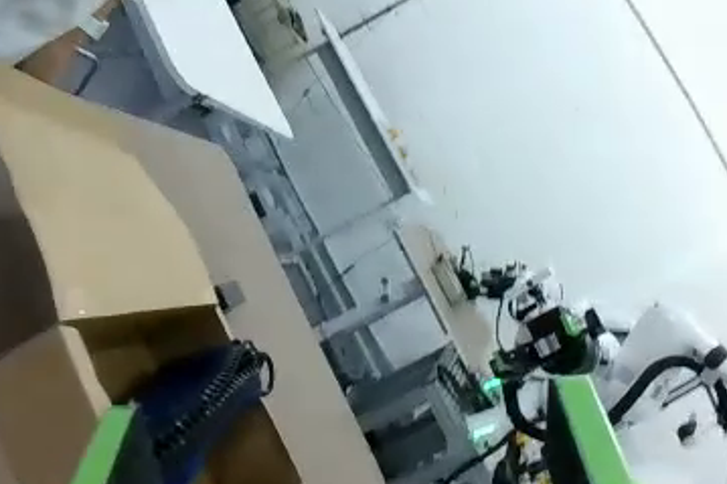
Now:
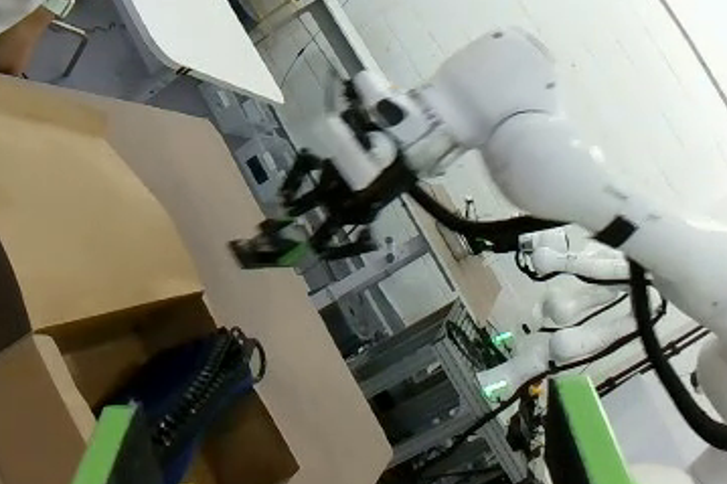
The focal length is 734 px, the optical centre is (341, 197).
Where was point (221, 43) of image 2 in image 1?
[234, 75]
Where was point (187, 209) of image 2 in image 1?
[200, 229]
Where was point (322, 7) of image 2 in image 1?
[330, 49]
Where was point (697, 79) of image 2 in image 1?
[697, 139]
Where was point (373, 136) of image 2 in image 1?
moved
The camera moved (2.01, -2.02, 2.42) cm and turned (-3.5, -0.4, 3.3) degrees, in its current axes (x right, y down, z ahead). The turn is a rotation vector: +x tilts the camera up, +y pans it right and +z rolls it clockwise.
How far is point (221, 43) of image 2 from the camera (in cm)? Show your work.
In image 1: (234, 75)
Lens distortion: small
Without the rotation = (234, 75) rotated by (3.5, 0.4, -3.3) degrees = (230, 35)
Disparity in x = 230 - 221 = 9 px, too small to triangulate
Depth: about 141.7 cm
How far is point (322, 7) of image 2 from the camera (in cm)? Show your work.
In image 1: (330, 49)
Lens distortion: small
Without the rotation = (330, 49) rotated by (3.5, 0.4, -3.3) degrees = (325, 2)
Disparity in y = 2 - 7 = -5 px, too small to triangulate
Depth: about 363.3 cm
